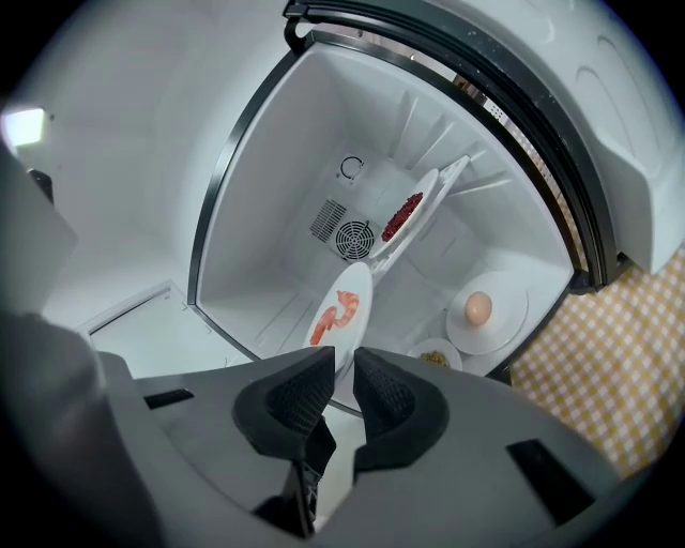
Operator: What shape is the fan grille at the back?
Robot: Round
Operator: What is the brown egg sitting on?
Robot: A white plate
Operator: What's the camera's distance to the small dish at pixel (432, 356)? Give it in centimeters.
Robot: 25.8 centimetres
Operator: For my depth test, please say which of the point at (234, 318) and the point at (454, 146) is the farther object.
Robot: the point at (234, 318)
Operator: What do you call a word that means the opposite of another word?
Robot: An antonym
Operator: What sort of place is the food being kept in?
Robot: The food is inside a small open fridge with a pale interior.
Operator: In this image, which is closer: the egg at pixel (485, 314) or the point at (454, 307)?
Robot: the egg at pixel (485, 314)
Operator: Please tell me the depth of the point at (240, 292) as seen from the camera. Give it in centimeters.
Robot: 26.4 centimetres
